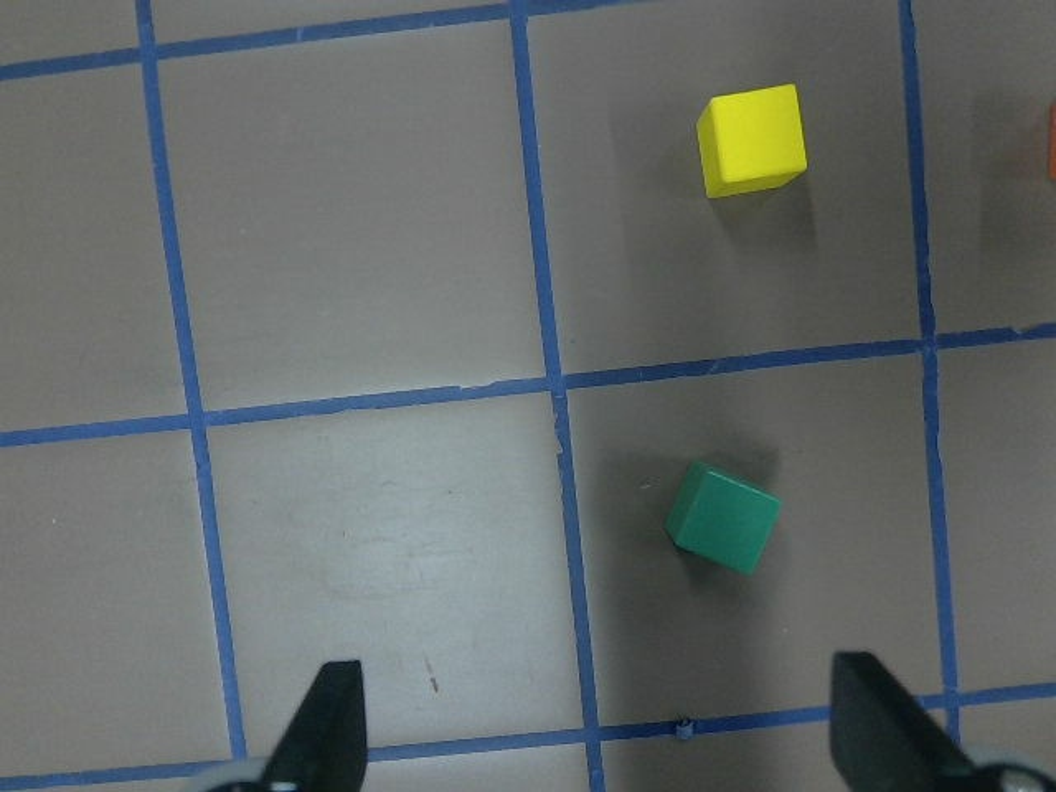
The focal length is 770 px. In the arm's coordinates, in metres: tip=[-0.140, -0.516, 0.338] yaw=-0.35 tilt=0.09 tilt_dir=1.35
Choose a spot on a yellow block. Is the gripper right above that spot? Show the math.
Yellow block: pixel (754, 139)
Going straight down, the gripper lands at: (562, 474)
Gap right in the picture ≈ 0.115 m
Gap up in the picture ≈ 0.201 m
Picture right, in the arm's axes = (cos(yaw), sin(yaw)) = (cos(-0.35), sin(-0.35)) = (0.939, -0.343)
Picture up, in the arm's axes = (-sin(yaw), cos(yaw)) = (0.343, 0.939)
Move = gap right × picture right + gap up × picture up = 0.115 × (0.939, -0.343) + 0.201 × (0.343, 0.939) = (0.177, 0.149) m
New position = tip + move = (-0.140, -0.516) + (0.177, 0.149) = (0.037, -0.367) m
Length of the move = √(0.177² + 0.149²) = 0.231 m
Lined up (within 0.02 m)? 0.231 ≥ 0.02, so no
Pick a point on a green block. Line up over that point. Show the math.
Green block: pixel (725, 517)
Going straight down, the gripper lands at: (562, 474)
Gap right in the picture ≈ 0.096 m
Gap up in the picture ≈ -0.021 m
Picture right, in the arm's axes = (cos(yaw), sin(yaw)) = (cos(-0.35), sin(-0.35)) = (0.939, -0.343)
Picture up, in the arm's axes = (-sin(yaw), cos(yaw)) = (0.343, 0.939)
Move = gap right × picture right + gap up × picture up = 0.096 × (0.939, -0.343) + (-0.021) × (0.343, 0.939) = (0.083, -0.053) m
New position = tip + move = (-0.140, -0.516) + (0.083, -0.053) = (-0.057, -0.569) m
Length of the move = √(0.083² + (-0.053)²) = 0.098 m
Already lined up (within 0.02 m)? 0.098 ≥ 0.02, so no
